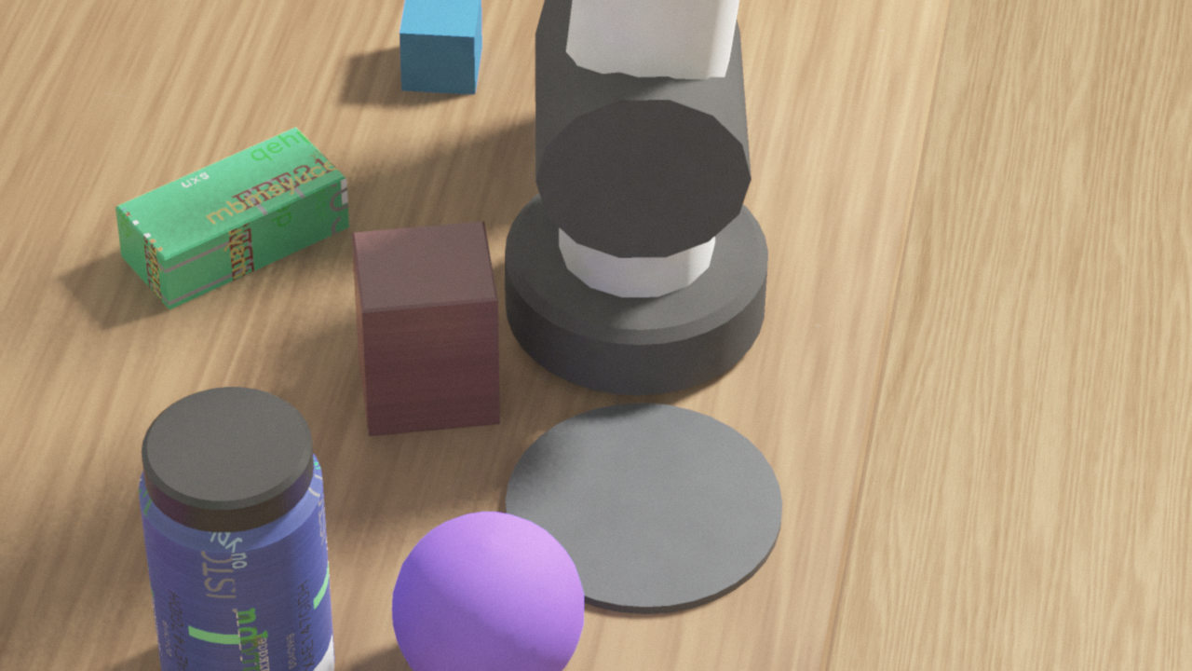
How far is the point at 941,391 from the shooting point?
2.204 metres

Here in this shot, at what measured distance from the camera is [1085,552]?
6.894ft

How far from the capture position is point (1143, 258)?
90.57 inches

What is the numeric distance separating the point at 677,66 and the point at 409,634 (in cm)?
22.4

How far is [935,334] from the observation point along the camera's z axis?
2.244 metres

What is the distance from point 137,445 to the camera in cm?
123.1

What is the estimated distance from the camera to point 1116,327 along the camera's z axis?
2250mm

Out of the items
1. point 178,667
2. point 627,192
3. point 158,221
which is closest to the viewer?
point 178,667

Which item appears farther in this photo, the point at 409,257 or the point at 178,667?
the point at 409,257

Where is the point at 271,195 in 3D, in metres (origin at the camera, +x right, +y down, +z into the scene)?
(-0.128, -0.055, 1.291)

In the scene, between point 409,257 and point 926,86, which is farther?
point 926,86

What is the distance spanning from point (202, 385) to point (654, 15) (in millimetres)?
241

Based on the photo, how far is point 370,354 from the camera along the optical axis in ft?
3.952

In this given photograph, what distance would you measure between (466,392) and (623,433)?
6.1 centimetres

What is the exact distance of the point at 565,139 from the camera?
116.9 cm

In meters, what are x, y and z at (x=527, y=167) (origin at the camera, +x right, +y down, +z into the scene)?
(-0.028, -0.069, 1.347)

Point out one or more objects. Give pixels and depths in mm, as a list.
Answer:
- coaster (651, 504): 1207 mm
- jar (236, 535): 1062 mm

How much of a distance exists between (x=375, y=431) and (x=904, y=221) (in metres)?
0.243
